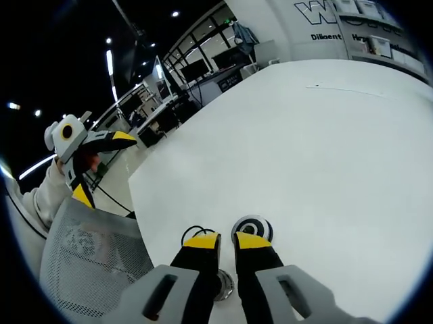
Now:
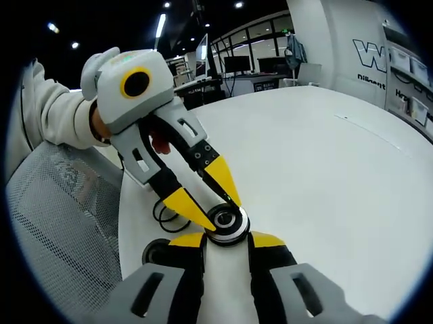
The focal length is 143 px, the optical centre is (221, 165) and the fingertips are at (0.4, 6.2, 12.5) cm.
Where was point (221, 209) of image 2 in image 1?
[243, 223]
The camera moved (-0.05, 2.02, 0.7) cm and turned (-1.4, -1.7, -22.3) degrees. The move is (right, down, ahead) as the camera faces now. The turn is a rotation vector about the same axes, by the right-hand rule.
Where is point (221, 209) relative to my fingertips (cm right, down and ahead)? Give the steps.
Same point in image 1: (243, 223)
Lens distortion: too large to triangulate
Depth ≈ 13.1 cm
Right of the camera = (x - centre x) * depth / focal length = (221 - 221) * 13.1 / 143 = 0.0 cm
Down from the camera = (y - centre y) * depth / focal length = (209 - 165) * 13.1 / 143 = 4.0 cm
From the fingertips = (right, down, depth) - fingertips = (0.0, 4.0, 13.1) - (0.4, 6.2, 12.5) = (-0.4, -2.2, 0.6) cm
Between the fingers? no
